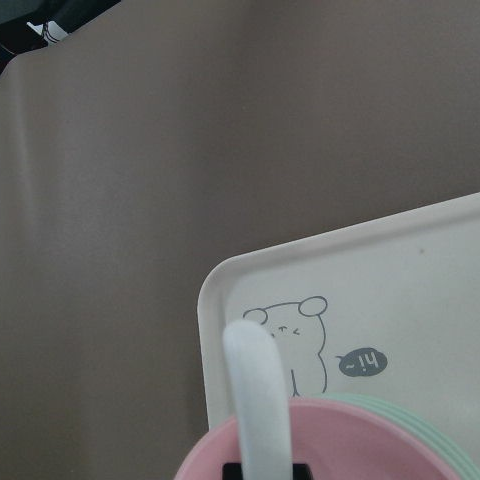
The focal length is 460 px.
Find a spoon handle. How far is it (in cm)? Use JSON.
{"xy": [255, 400], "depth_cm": 20.5}
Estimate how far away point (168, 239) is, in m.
0.366
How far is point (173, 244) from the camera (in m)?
0.362
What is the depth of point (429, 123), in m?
0.283
